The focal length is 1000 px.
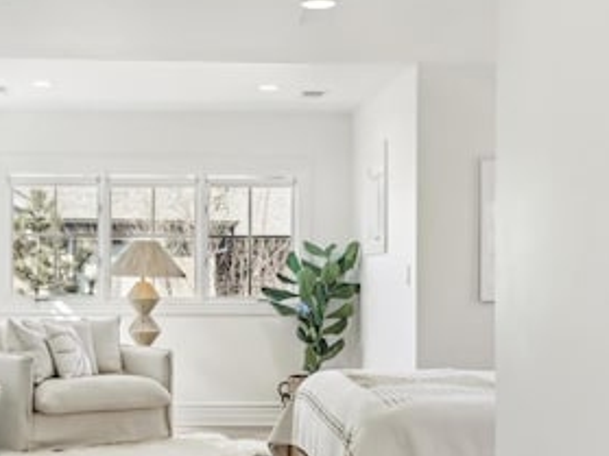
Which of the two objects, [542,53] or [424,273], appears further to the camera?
[424,273]

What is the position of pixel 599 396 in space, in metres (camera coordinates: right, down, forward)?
(0.59, 0.34, 2.05)

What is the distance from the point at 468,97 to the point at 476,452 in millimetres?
3574

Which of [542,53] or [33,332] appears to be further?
[33,332]

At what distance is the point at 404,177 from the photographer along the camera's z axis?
6887 mm

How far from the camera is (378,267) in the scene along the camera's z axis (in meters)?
7.59

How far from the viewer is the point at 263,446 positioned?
6.92 metres

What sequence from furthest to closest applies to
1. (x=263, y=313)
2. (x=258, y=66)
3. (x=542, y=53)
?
(x=263, y=313) > (x=258, y=66) > (x=542, y=53)

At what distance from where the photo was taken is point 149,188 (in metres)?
8.35

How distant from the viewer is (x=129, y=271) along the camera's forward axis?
7.74 metres

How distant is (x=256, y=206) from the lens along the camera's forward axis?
334 inches

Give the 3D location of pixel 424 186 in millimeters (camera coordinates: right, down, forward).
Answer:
(771, -263, 6653)

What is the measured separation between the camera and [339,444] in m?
3.90

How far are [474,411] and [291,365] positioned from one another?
477cm

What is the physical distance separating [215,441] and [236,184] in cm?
239

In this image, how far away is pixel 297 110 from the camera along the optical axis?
8.32 m

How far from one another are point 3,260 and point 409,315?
343 cm

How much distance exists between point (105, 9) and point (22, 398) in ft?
8.28

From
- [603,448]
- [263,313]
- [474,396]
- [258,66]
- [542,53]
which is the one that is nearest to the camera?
[603,448]

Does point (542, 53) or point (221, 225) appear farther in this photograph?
point (221, 225)

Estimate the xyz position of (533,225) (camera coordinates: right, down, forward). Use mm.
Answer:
(546, -2, 2475)

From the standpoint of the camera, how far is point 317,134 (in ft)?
27.9

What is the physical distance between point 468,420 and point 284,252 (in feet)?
16.2
